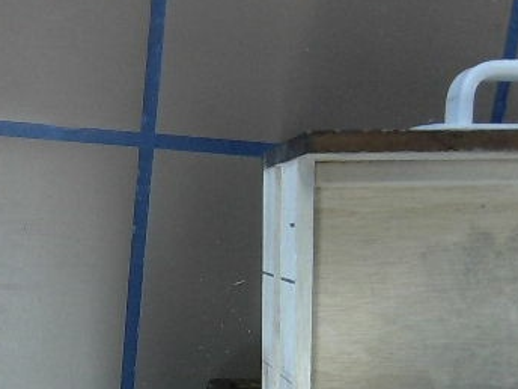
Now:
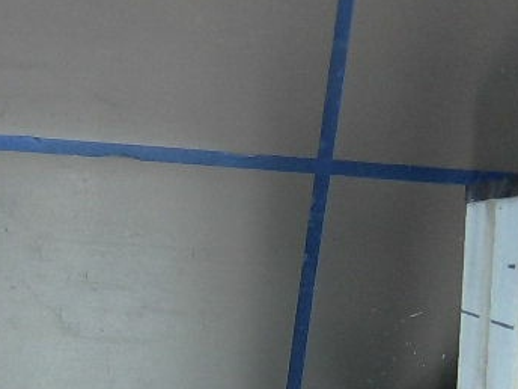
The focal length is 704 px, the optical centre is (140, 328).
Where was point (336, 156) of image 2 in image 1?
[159, 130]
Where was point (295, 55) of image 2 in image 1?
[115, 30]
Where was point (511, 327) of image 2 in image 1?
[293, 282]
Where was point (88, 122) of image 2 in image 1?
out of view
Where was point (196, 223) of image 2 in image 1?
[26, 197]
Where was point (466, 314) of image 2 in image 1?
[265, 274]
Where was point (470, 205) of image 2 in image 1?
[265, 172]
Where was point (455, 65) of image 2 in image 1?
[265, 43]
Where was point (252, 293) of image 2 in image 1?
[84, 265]
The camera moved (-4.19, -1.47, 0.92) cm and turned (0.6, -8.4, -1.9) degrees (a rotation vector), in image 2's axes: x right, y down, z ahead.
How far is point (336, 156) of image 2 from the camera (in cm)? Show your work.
Match in image 1: (159, 130)
Lens distortion: small
Without the rotation = (159, 130) rotated by (-0.6, 8.4, 1.9) degrees = (270, 137)
Parallax in x = 270 - 336 = -66 px
Pixels from centre = 270 - 140 = 130 px
Depth = (focal length · move right - pixels from centre · move ahead) / parallax = (704 · (-4.19) - 130 · 0.92) / (-66) = (-2949.76 - 119.6) / (-66) = -3069.36 / (-66) = 46.5 cm
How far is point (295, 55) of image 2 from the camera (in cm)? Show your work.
Match in image 1: (115, 30)
Lens distortion: small
Without the rotation = (115, 30) rotated by (-0.6, 8.4, 1.9) degrees = (228, 38)
Parallax in x = 228 - 295 = -67 px
Pixels from centre = 228 - 140 = 88 px
Depth = (focal length · move right - pixels from centre · move ahead) / parallax = (704 · (-4.19) - 88 · 0.92) / (-67) = (-2949.76 - 80.96) / (-67) = -3030.72 / (-67) = 45.2 cm
